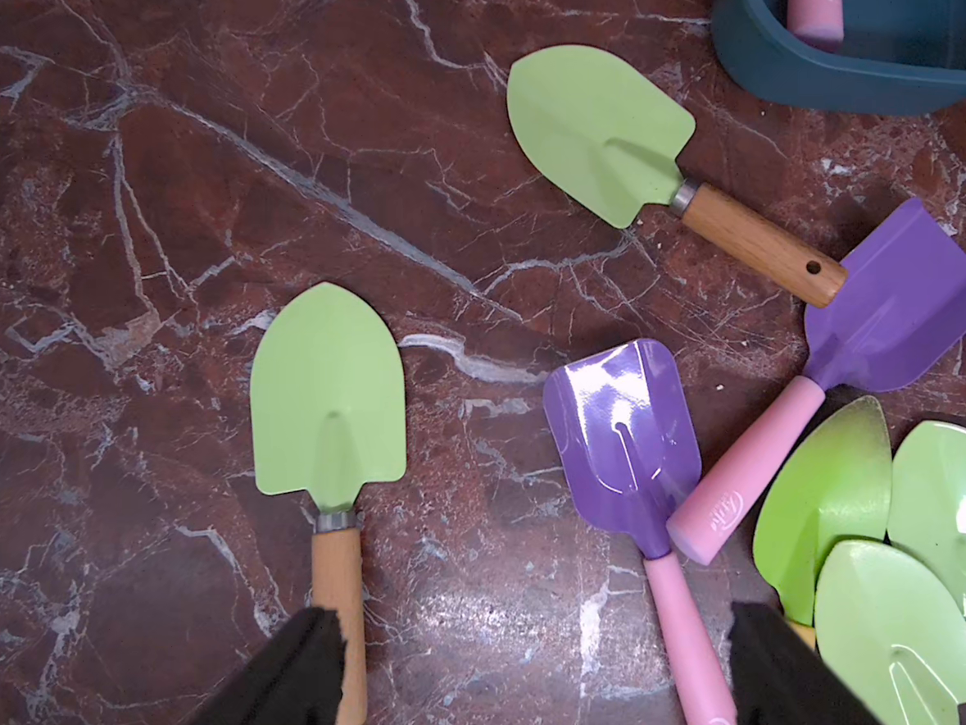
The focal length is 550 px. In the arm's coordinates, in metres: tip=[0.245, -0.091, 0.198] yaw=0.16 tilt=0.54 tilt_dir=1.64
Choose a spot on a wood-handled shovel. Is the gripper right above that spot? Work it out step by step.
Wood-handled shovel: at (324, 371)
Spot straight below the gripper: (511, 454)
Offset right in the image: about -0.093 m
Offset up in the image: about 0.040 m
Image right, in the arm's axes = (cos(yaw), sin(yaw)) = (cos(0.16), sin(0.16)) = (0.987, 0.159)
Image up, in the arm's axes = (-sin(yaw), cos(yaw)) = (-0.159, 0.987)
Move = offset right * image right + offset up * image up = -0.093 * (0.987, 0.159) + 0.040 * (-0.159, 0.987) = (-0.098, 0.025) m
Goal = tip + move = (0.245, -0.091) + (-0.098, 0.025) = (0.147, -0.066) m
Distance to move = sqrt((-0.098)^2 + 0.025^2) = 0.101 m
Lined up (within 0.02 m)? 0.101 >= 0.02, so no
